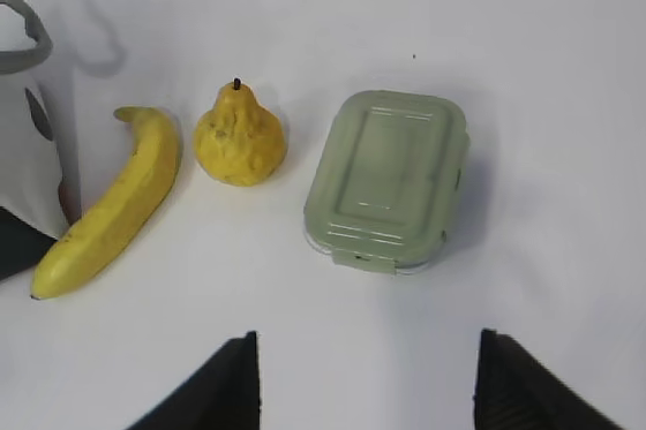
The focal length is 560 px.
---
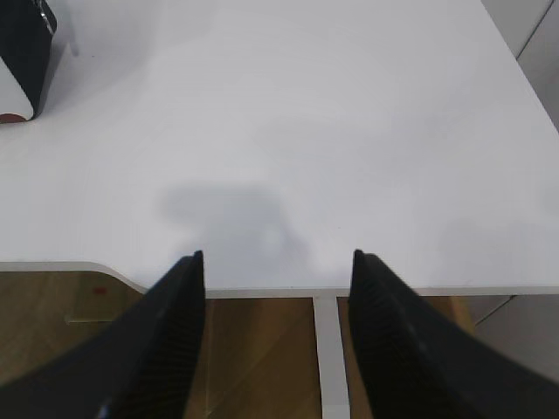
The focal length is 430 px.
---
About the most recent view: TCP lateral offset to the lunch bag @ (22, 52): 21.4 cm to the left
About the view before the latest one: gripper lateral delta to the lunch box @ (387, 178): 2.0 cm to the right
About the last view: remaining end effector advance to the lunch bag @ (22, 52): 29.6 cm
